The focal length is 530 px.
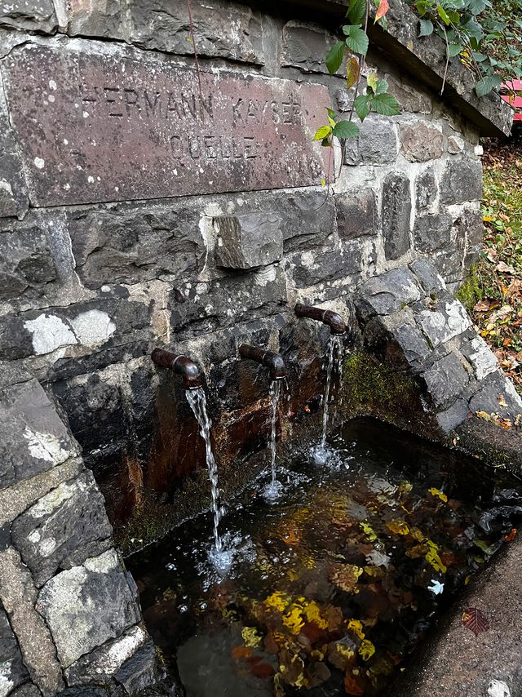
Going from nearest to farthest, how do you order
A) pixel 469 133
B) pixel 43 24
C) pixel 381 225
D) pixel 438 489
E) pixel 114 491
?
pixel 43 24 < pixel 114 491 < pixel 438 489 < pixel 381 225 < pixel 469 133

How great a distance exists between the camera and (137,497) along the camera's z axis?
6.63ft

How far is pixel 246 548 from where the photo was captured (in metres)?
2.10

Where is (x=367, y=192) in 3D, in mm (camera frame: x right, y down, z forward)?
(540, -792, 2670)

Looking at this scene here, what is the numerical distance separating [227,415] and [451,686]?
4.23 feet

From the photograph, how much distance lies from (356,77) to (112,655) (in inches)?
91.5

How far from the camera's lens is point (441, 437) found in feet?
8.38

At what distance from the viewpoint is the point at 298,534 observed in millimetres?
2160

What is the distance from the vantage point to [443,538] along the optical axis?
6.88 feet

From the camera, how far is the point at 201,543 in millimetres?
2127

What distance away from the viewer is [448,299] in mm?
2979

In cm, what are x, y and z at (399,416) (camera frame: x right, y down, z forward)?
(72, 35, 273)

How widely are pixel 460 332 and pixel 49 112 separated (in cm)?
224

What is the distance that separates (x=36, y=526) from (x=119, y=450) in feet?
2.16

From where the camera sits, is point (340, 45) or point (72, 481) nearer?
point (72, 481)

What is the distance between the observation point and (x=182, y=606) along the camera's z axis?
73.0 inches

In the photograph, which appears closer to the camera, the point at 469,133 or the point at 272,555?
the point at 272,555

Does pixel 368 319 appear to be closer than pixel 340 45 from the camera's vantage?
No

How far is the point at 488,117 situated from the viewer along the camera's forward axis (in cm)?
316

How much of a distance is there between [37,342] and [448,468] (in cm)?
188

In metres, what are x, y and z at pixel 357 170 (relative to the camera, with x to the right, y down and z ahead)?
(0.48, -0.88, 2.61)

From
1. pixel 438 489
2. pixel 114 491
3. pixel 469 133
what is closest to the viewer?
pixel 114 491

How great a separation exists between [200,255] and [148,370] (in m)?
0.48
